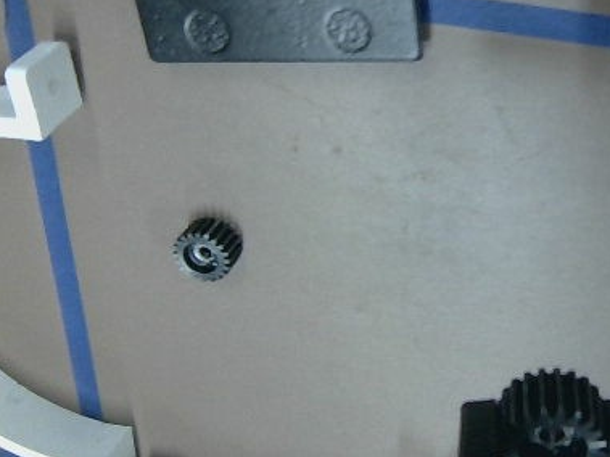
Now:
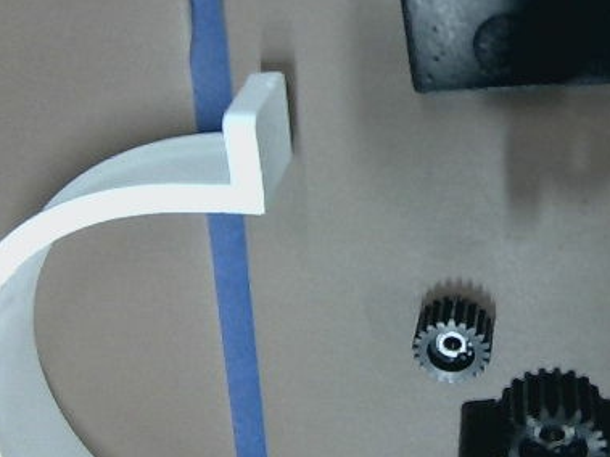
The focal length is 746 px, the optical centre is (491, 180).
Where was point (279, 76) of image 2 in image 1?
[60, 44]
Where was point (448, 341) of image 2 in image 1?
[202, 251]
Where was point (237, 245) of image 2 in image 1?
[51, 168]
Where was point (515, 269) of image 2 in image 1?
[251, 198]
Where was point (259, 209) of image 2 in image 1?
[38, 137]
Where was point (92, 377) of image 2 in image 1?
out of view
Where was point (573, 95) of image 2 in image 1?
[274, 69]
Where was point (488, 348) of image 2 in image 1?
[227, 256]
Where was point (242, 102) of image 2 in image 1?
[21, 61]
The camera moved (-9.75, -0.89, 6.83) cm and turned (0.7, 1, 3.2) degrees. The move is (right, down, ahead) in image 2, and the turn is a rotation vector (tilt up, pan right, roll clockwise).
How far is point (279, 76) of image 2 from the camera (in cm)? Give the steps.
In image 1: (60, 44)
Lens distortion: small
Without the rotation = (60, 44) rotated by (-0.7, -1, -3.2) degrees = (37, 77)
Disparity in x = 37 - 279 = -242 px
Pixels from centre = 37 - 491 = -454 px
Depth = (focal length * move right - pixels from centre * move ahead) / disparity = (746 * (-9.75) - (-454) * 6.83) / (-242) = (-7273.5 - (-3100.82)) / (-242) = -4172.68 / (-242) = 17.2 cm
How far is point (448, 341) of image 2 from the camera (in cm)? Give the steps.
In image 1: (202, 251)
Lens distortion: small
Without the rotation = (202, 251) rotated by (-0.7, -1, -3.2) degrees = (191, 277)
Disparity in x = 191 - 448 = -257 px
Pixels from centre = 191 - 491 = -300 px
Depth = (focal length * move right - pixels from centre * move ahead) / disparity = (746 * (-9.75) - (-300) * 6.83) / (-257) = (-7273.5 - (-2049)) / (-257) = -5224.5 / (-257) = 20.3 cm
